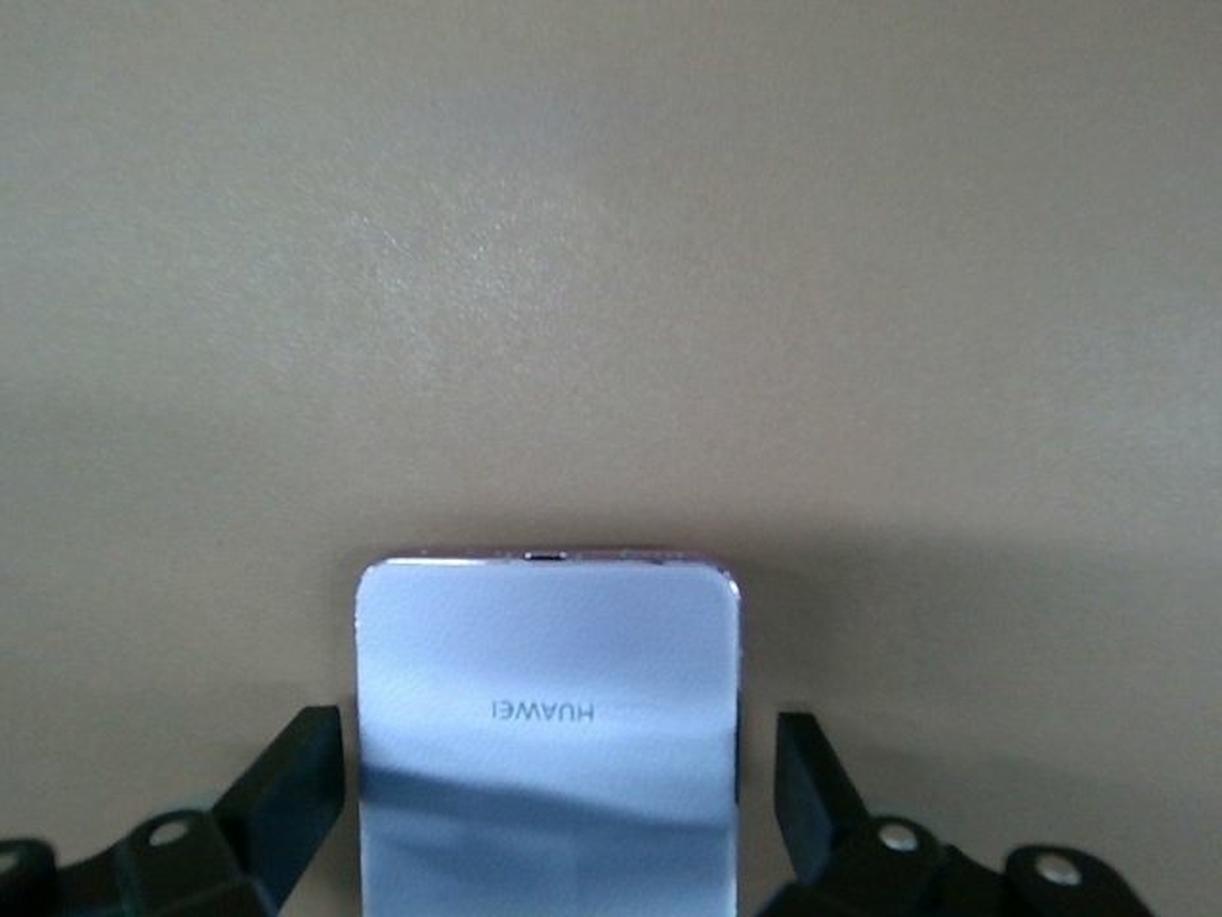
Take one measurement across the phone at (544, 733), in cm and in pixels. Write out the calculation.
Actual span ≈ 7.3 cm
Edge pixels: (359, 733), (736, 733)
Span in the image = 736 − 359 = 377 px
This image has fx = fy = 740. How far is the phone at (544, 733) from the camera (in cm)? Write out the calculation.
Depth = focal length × actual span ÷ span in the image = 740 × 7.3 ÷ 377 = 14.3 cm
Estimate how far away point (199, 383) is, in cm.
15.4
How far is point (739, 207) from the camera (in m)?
0.153
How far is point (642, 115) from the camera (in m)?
0.152
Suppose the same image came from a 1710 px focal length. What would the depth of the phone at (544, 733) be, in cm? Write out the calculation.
Depth = focal length × actual span ÷ span in the image = 1710 × 7.3 ÷ 377 = 33.1 cm
